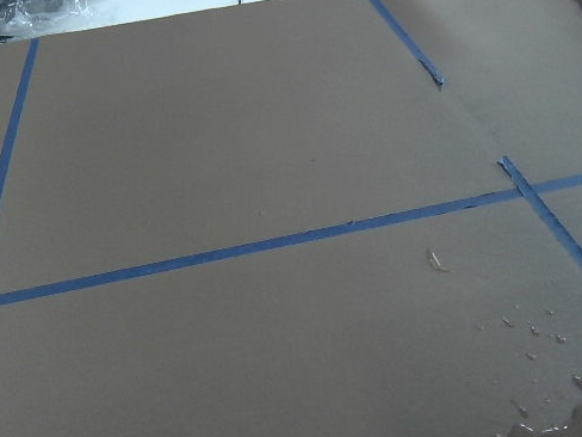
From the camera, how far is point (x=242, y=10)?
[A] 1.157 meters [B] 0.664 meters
B
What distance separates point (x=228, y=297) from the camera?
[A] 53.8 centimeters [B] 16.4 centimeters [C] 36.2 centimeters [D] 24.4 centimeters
C
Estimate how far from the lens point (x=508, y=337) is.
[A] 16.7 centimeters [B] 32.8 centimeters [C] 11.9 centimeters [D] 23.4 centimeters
B
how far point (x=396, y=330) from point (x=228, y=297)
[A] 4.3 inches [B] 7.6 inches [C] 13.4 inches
A
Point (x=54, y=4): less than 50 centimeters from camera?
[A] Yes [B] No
B
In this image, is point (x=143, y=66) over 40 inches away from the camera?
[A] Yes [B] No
B
